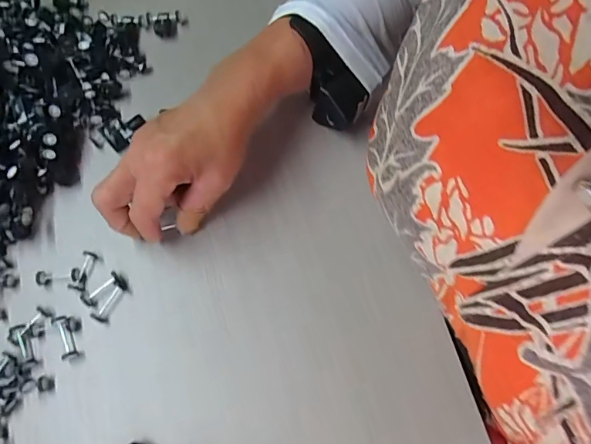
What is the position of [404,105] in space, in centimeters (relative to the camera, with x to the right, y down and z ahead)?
(6.1, -6.5, 25.5)

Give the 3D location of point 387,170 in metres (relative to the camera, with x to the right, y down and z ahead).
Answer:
(0.053, -0.030, 0.265)

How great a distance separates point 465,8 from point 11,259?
1.163 ft

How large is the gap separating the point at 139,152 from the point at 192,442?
192mm

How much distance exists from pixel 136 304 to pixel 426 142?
0.234m

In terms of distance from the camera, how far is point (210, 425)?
297mm

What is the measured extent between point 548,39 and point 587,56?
0.018 meters

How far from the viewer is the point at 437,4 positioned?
25.0 cm

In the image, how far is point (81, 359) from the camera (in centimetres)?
31.4

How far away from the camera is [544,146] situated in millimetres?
187

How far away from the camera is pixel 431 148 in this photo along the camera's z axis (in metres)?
0.236

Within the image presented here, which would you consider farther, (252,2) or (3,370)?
(252,2)

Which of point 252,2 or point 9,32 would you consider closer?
point 9,32

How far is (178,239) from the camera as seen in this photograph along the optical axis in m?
0.347

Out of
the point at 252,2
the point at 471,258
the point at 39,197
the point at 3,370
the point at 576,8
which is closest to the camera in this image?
the point at 576,8

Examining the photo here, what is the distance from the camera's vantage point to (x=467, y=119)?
218 millimetres

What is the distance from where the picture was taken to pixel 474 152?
0.215 meters

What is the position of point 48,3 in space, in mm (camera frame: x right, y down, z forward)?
(-241, -213, 436)

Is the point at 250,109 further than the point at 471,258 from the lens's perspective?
Yes

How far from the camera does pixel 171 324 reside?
0.330 m

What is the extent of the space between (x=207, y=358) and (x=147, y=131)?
16.4 centimetres

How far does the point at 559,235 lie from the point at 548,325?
4.1 centimetres

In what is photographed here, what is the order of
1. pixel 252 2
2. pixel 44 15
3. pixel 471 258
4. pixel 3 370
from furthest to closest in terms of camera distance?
1. pixel 252 2
2. pixel 44 15
3. pixel 3 370
4. pixel 471 258
